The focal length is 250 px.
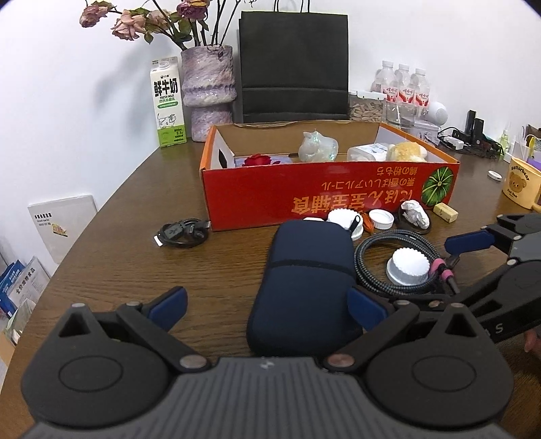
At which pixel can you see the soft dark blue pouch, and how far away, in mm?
[304,280], 168 mm

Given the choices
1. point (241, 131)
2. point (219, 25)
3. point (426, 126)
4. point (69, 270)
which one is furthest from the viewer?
point (426, 126)

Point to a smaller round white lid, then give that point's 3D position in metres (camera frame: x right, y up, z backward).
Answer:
(381, 218), at (0.128, 0.008, -0.266)

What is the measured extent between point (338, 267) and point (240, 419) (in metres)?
0.15

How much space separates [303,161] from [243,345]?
0.33 meters

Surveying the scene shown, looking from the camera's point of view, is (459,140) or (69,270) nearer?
(69,270)

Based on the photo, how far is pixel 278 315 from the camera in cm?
14.6

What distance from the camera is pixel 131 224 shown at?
29.4 centimetres

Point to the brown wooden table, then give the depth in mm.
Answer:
[118,263], 232 mm

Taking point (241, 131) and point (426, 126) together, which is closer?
point (241, 131)

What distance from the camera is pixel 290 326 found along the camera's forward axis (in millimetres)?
139

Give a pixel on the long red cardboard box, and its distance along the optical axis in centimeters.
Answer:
[325, 199], 26.4 centimeters

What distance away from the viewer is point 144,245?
0.26 meters

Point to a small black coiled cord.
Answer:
[183,233]

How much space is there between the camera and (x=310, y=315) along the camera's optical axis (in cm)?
14.4

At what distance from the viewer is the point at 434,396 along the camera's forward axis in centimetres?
3.8

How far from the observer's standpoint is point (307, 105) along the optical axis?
555mm

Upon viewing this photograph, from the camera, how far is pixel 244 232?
0.27 meters

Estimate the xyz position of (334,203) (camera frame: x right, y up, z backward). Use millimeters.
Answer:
(72, 24, -270)

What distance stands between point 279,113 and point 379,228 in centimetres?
41.4

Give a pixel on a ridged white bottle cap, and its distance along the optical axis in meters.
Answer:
(345,220), 0.255 meters

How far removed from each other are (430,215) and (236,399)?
1.100ft

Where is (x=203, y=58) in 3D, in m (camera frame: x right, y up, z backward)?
(-0.146, 0.376, -0.465)
